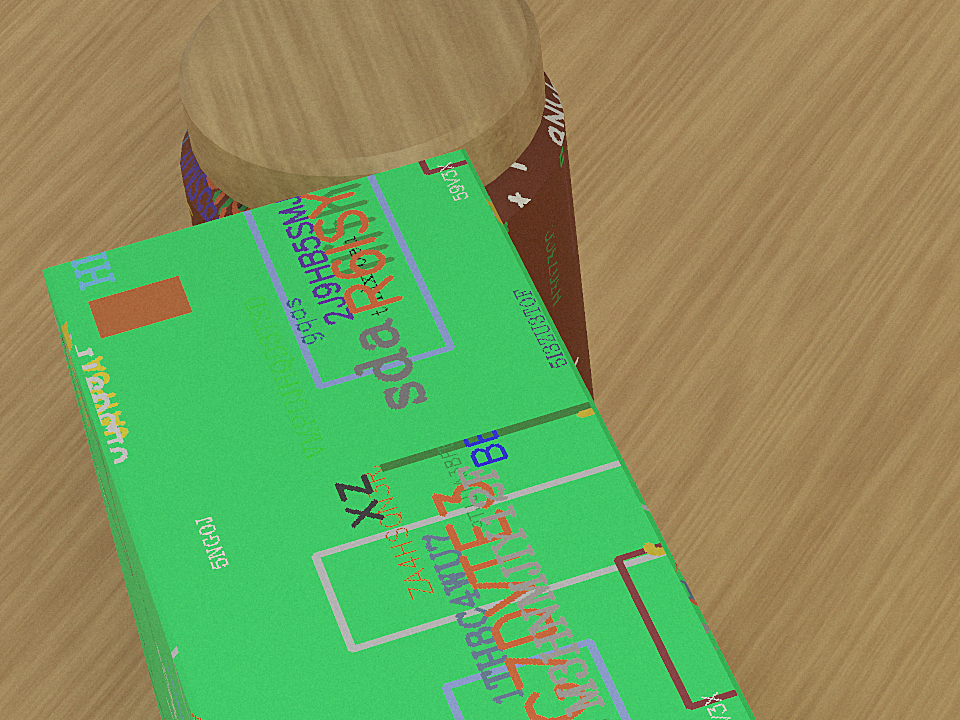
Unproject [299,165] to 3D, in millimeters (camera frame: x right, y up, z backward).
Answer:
(-29, 32, -514)

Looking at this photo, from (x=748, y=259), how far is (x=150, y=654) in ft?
0.971

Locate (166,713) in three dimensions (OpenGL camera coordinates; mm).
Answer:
(-44, -50, -447)

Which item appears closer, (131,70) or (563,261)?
(563,261)

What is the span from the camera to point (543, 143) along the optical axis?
0.537m

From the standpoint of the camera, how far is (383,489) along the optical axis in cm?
38.0

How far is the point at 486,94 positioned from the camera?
0.521m

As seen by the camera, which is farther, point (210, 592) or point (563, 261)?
point (563, 261)

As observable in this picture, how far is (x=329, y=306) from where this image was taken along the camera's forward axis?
1.325 feet

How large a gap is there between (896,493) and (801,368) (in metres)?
0.042

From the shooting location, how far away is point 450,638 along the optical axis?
0.362 meters

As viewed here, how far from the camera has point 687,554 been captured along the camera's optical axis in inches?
25.50

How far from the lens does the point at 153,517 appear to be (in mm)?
380

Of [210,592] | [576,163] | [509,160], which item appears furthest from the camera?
[576,163]

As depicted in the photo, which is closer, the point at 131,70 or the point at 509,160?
the point at 509,160

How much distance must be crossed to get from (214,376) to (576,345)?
0.585ft

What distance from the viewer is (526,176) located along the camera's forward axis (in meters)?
0.532

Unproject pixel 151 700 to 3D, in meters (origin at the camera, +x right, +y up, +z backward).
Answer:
(-0.066, -0.068, -0.634)

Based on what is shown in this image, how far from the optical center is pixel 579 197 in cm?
73.0

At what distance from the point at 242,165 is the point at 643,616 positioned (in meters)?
0.179

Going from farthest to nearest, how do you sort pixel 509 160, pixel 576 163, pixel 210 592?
pixel 576 163 → pixel 509 160 → pixel 210 592

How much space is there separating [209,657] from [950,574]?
0.301 metres

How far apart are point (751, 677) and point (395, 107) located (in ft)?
0.526
